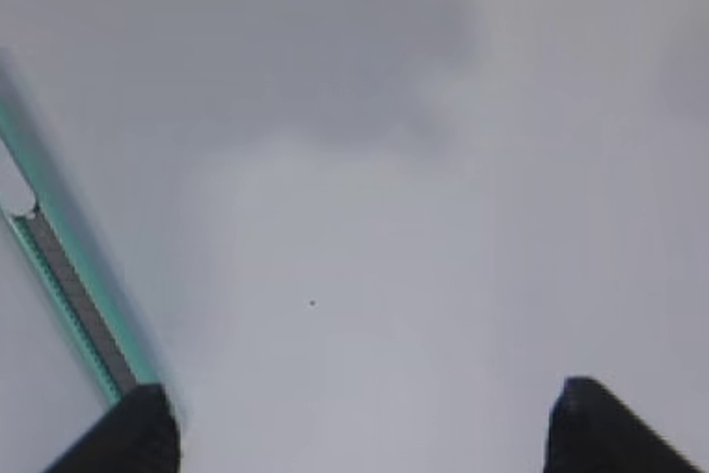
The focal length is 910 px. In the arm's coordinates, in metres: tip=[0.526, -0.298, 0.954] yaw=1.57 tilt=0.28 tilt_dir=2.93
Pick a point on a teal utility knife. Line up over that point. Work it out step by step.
Teal utility knife: pixel (4, 157)
Where the gripper would land: (314, 217)
Error right in the image ~ -0.089 m
Error up in the image ~ 0.020 m
Image right, in the arm's axes = (cos(yaw), sin(yaw)) = (cos(1.57), sin(1.57)) = (0.001, 1.000)
Image up, in the arm's axes = (-sin(yaw), cos(yaw)) = (-1.000, 0.001)
Move = error right * image right + error up * image up = -0.089 * (0.001, 1.000) + 0.020 * (-1.000, 0.001) = (-0.020, -0.089) m
Target = tip + move = (0.526, -0.298) + (-0.020, -0.089) = (0.506, -0.387) m
Distance to move = sqrt((-0.020)**2 + (-0.089)**2) = 0.091 m
Lined up to begin with (within 0.02 m)? 0.091 >= 0.02, so no
